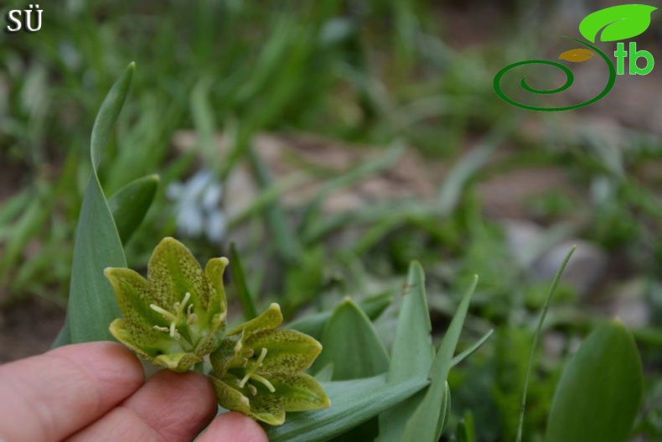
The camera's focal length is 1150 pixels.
How far back from the lens is the green flower at (171,306)?
The distance from the camera to the green flower at (171,306) comes out to 23.2 cm.
Give the depth of pixel (369,340) relative to the camera.
The distance between the lens and pixel (369,340) is 26.4 cm.
camera to the flower petal at (284,350) distance pls
The camera depth at the flower petal at (284,350) is 23.1 cm.
How far off is the green leaf at (97,236) from whoever took this picture?
The depth of the green leaf at (97,236) is 23.5 cm.
